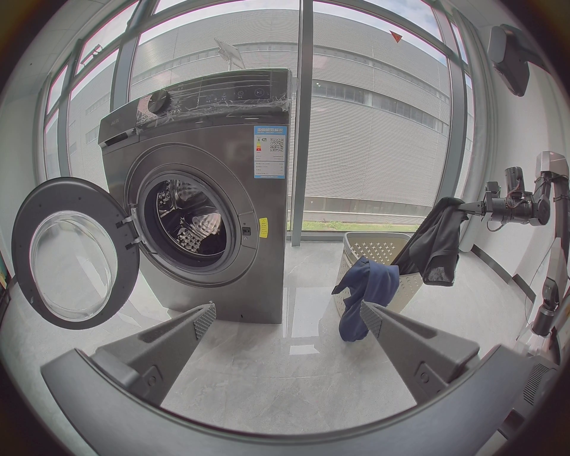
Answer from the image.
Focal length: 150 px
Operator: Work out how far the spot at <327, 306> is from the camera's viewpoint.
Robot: That's 70.5 centimetres.
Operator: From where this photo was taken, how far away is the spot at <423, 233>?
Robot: That's 34.8 centimetres.
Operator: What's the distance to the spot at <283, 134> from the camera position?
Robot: Around 28.4 centimetres.
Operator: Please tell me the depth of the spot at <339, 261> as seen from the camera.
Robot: 102.1 centimetres.
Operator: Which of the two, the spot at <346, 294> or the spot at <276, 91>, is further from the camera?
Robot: The spot at <346, 294>, I'd say.
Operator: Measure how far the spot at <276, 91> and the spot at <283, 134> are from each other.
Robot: Around 8.8 centimetres.
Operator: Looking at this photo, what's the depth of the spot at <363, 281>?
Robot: 43.3 centimetres from the camera.
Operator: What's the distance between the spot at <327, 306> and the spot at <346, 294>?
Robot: I'd say 17.5 centimetres.
